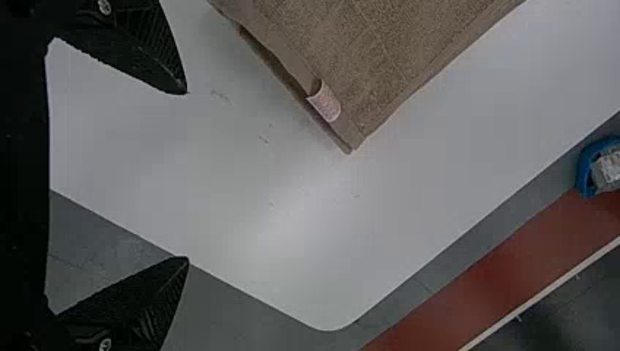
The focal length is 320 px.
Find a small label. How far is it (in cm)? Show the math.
Position in the image: (323, 101)
Opposite edges: (316, 111), (334, 95)
Size in the image = √((334 − 316)² + (111 − 95)²) = 24 px
Physical size ≈ 1.7 cm
Depth = focal length × physical size ÷ size in the image = 320 × 1.7 ÷ 24 = 22.7 cm
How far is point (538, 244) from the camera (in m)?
1.976
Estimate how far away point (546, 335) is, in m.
2.720
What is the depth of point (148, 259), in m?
1.245
